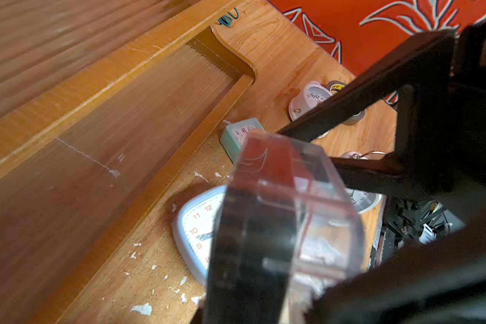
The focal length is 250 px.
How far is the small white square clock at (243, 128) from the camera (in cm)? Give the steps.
True size ~ 6.6 cm
Endpoints: (225, 149), (254, 117)
Size in pixels = sqrt((254 - 225)**2 + (149 - 117)**2) = 43 px
Distance = focal length * true size / size in pixels = 250 * 6.6 / 43 = 38.4 cm
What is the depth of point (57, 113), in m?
0.14
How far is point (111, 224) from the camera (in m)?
0.26
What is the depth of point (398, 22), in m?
0.60
